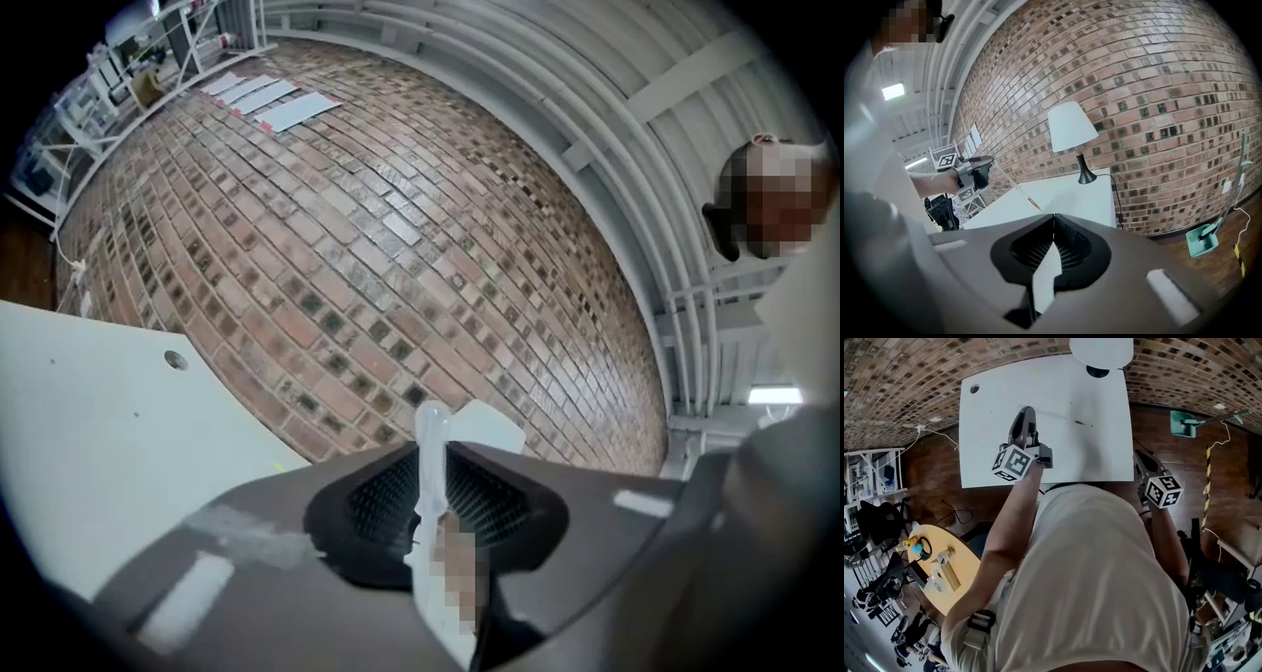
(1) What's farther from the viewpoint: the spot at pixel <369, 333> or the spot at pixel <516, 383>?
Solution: Measured from the camera, the farther of the spot at pixel <369, 333> and the spot at pixel <516, 383> is the spot at pixel <516, 383>.
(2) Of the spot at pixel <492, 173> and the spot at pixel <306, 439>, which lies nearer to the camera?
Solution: Of the spot at pixel <492, 173> and the spot at pixel <306, 439>, the camera is closer to the spot at pixel <306, 439>.
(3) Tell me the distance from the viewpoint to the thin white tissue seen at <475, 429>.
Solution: Measured from the camera, the thin white tissue seen at <475, 429> is 345 millimeters away.
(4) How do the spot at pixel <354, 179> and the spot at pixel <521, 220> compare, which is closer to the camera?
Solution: Between the spot at pixel <354, 179> and the spot at pixel <521, 220>, the one that comes first in depth is the spot at pixel <354, 179>.
